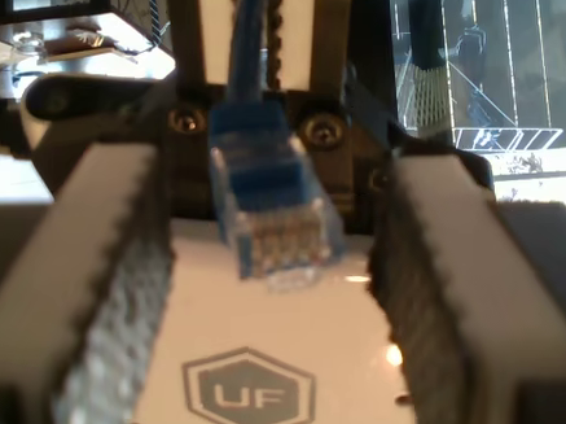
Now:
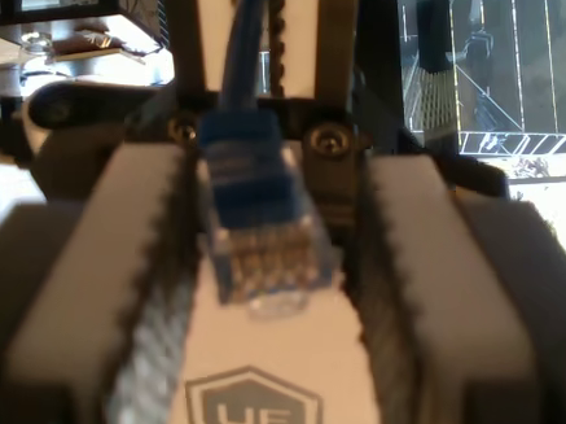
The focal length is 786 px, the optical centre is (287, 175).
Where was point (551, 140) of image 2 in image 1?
[544, 135]
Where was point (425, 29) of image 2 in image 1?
[417, 25]
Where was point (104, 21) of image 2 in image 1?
[96, 20]
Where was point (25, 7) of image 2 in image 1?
[16, 7]
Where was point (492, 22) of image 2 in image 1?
[484, 18]
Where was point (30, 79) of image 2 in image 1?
[22, 79]
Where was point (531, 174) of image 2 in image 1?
[525, 171]
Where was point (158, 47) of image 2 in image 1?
[151, 45]
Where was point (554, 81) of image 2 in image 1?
[547, 76]
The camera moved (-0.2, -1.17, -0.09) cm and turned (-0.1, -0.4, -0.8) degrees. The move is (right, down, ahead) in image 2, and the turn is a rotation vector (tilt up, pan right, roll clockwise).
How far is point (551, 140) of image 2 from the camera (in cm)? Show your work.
Same point in image 1: (544, 135)
Lens distortion: small
With the camera's turn undone = (544, 135) rotated by (0.1, 0.4, 0.8) degrees = (551, 137)
Parallax in y = 137 - 140 = -3 px, too small to triangulate
Depth by eye ~ 289.2 cm
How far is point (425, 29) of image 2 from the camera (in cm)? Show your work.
Same point in image 1: (417, 25)
Lens distortion: small
With the camera's turn undone = (417, 25) rotated by (0.1, 0.4, 0.8) degrees = (425, 25)
Parallax in y = 25 - 29 = -4 px, too small to triangulate
Depth by eye ~ 265.6 cm
